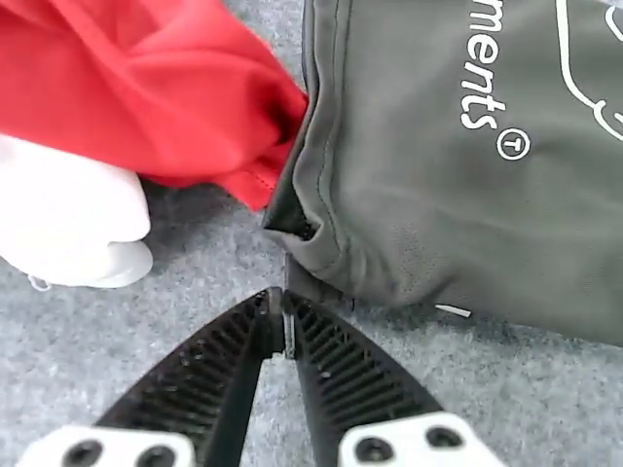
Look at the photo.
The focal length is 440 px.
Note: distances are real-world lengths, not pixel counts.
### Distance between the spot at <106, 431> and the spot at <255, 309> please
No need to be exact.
About 5 cm.

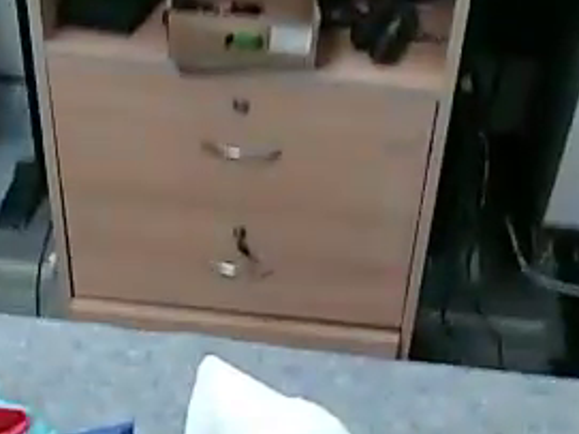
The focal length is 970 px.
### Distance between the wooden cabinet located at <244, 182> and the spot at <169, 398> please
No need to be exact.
About 81 cm.

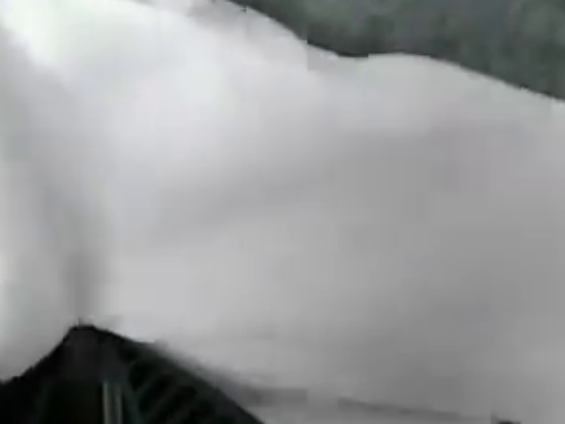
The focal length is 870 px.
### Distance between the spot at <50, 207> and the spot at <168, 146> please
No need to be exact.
About 2 cm.

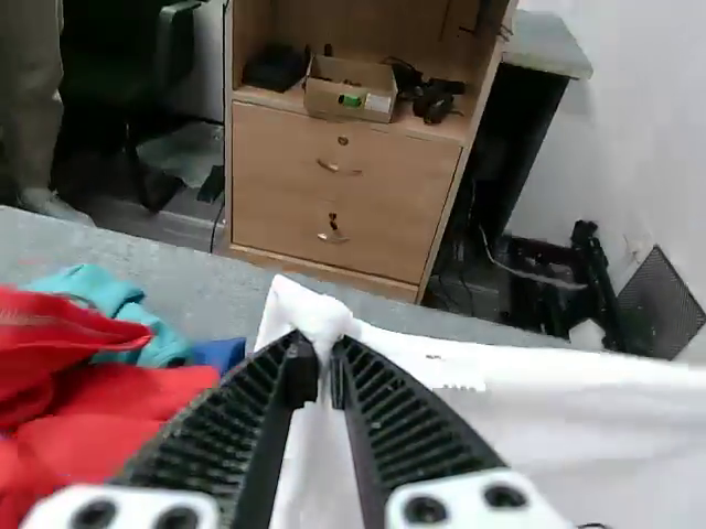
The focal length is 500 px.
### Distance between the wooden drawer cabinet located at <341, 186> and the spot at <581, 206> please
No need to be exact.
About 82 cm.

